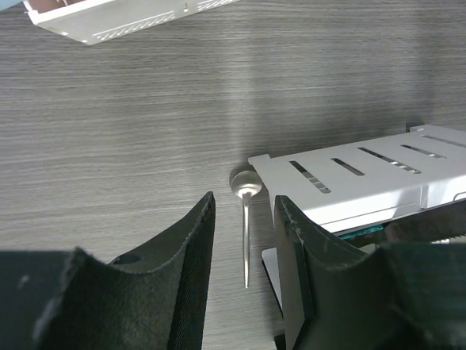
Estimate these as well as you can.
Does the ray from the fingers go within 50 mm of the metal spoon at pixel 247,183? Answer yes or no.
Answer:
no
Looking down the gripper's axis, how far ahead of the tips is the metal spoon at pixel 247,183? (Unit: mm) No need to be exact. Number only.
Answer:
84
